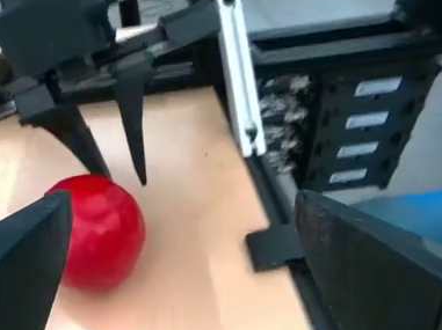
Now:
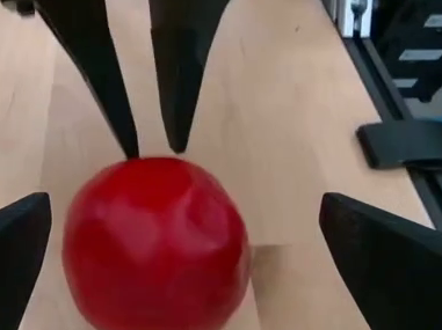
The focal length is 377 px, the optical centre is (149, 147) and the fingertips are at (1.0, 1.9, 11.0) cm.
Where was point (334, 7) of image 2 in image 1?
[235, 132]
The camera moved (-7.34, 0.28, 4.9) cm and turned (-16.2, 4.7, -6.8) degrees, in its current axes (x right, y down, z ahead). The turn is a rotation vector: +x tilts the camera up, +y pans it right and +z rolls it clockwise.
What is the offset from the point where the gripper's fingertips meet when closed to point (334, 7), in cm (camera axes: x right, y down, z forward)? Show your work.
Same point in image 1: (235, 132)
Lens distortion: small
Corrected for the turn = (235, 132) rotated by (16.2, -4.7, 6.8) degrees = (214, 31)
Shift in x = 214 - 334 = -120 px
Pixels from centre = 214 - 149 = 65 px
Depth = (focal length * move right - pixels from centre * move ahead) / shift = (377 * (-7.34) - 65 * 4.9) / (-120) = (-2767.18 - 318.5) / (-120) = -3085.68 / (-120) = 25.7 cm
Right of the camera ≈ 12.8 cm
Down from the camera ≈ -9.7 cm
Offset = (right, down, depth) - fingertips = (12.8, -9.7, 25.7) - (1.0, 1.9, 11.0) = (11.8, -11.6, 14.7) cm
If I closed now, would that point be between the fingertips? no
